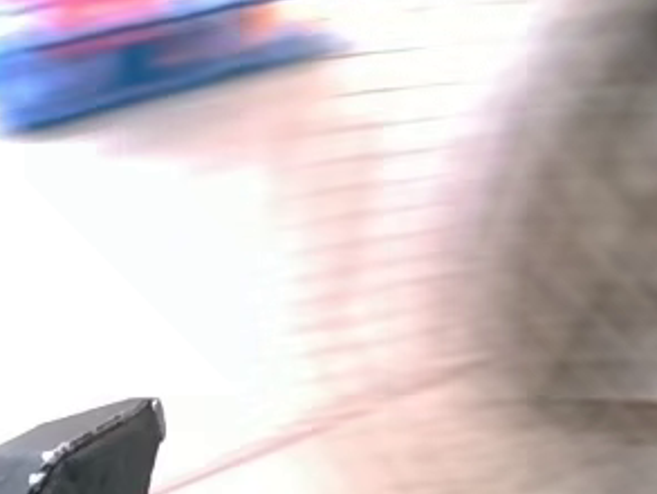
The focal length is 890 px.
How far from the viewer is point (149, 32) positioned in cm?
42.9

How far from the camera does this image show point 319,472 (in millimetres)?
295

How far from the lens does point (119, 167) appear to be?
1.314 ft

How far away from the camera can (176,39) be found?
0.437 metres

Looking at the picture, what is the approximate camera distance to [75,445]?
0.078 metres
